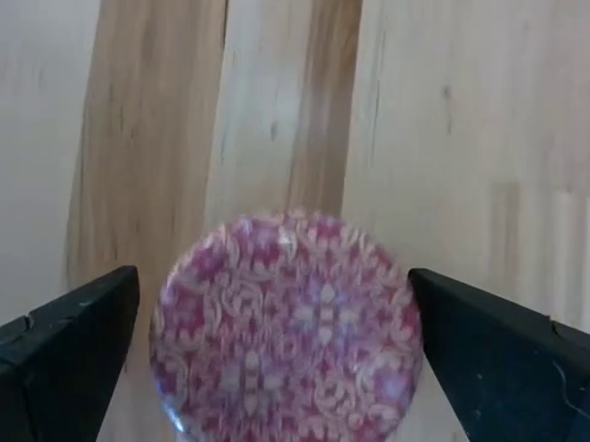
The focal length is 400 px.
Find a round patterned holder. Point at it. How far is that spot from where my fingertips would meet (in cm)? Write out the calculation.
Where the fingertips would meet: at (275, 294), depth ≈ 11.0 cm
Round patterned holder: at (287, 327), depth ≈ 9.0 cm
Forward = object depth − fingertip depth = 9.0 − 11.0 = -2.0 cm
Right of the fingertips ≈ 0.1 cm
Down from the fingertips ≈ 0.4 cm
Straight-line distance = √(forward² + right² + down²) = √((-2.0)² + 0.1² + 0.4²) = 2.0 cm
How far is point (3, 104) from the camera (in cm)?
13.7
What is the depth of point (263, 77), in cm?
13.6
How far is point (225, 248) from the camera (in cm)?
9.0
